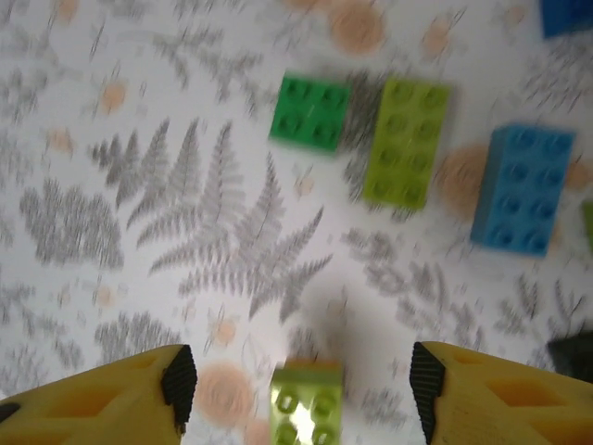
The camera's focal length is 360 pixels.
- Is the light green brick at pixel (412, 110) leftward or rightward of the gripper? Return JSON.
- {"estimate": "right"}
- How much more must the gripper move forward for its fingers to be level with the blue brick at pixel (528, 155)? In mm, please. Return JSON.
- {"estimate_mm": 103}
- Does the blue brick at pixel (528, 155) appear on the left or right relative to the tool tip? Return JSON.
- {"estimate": "right"}
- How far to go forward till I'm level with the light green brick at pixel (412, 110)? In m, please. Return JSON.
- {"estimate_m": 0.116}
